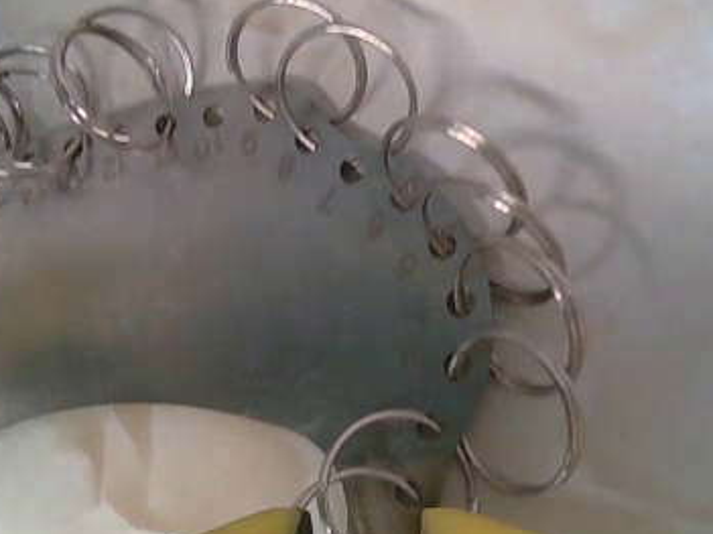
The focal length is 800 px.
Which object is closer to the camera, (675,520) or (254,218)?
(675,520)

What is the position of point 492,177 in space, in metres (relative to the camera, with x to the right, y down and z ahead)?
(0.020, -0.014, 0.120)

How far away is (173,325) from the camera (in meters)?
0.13

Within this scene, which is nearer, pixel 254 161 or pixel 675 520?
pixel 675 520

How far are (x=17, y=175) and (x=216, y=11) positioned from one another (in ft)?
0.16

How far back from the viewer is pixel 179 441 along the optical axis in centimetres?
13.1

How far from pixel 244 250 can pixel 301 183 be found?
0.047 feet

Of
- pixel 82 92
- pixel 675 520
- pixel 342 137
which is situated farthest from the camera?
pixel 82 92

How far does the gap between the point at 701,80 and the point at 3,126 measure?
0.12m

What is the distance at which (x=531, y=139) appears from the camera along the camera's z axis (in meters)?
0.12

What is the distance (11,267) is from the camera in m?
0.14

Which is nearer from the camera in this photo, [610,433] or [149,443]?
[610,433]

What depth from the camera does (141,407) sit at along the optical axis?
13.5 centimetres

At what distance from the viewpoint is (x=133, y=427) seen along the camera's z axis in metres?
0.13

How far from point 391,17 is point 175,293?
0.06 metres

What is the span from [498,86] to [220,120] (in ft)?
0.16

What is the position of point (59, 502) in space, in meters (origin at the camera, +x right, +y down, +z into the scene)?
(-0.051, 0.040, 0.137)

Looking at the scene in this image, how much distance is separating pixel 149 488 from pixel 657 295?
8.5 cm

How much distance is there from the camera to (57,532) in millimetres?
136

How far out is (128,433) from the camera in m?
0.13

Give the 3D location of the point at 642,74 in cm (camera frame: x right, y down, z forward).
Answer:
(4.2, -2.8, 11.5)

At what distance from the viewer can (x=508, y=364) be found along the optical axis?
11.5 cm

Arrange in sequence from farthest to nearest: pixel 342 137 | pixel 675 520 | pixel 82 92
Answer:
1. pixel 82 92
2. pixel 342 137
3. pixel 675 520
